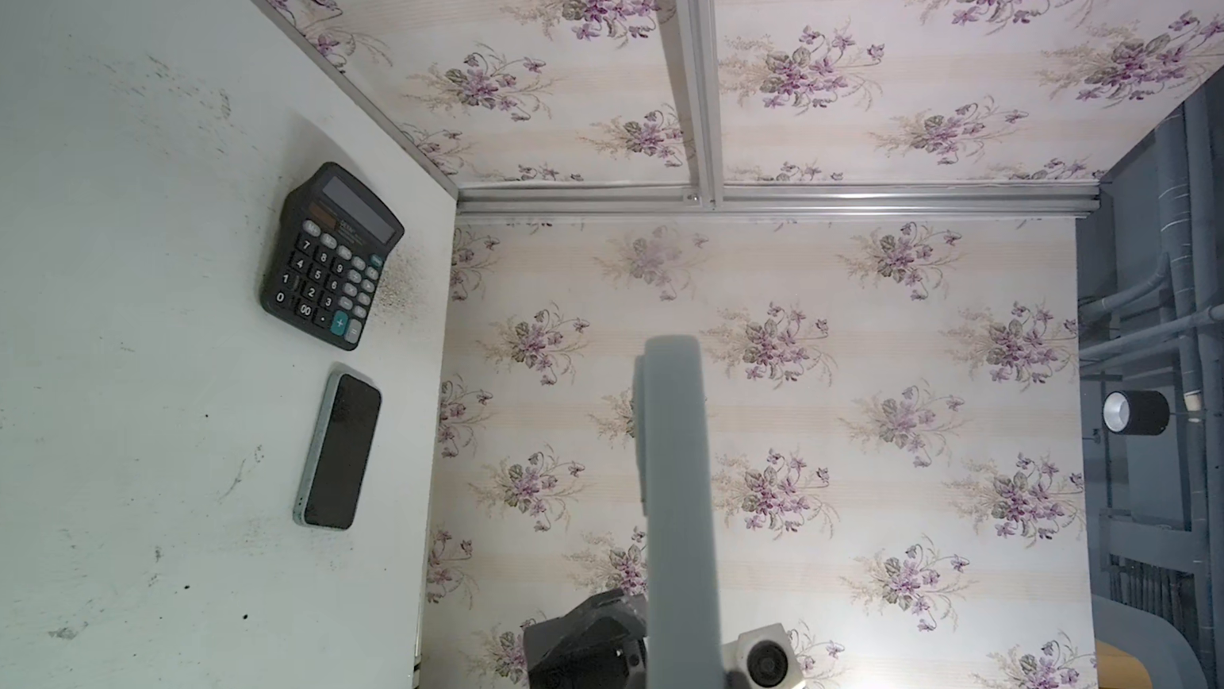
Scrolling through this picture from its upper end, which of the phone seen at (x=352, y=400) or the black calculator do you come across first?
the black calculator
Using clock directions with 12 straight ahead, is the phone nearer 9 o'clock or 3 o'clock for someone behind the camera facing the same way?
9 o'clock
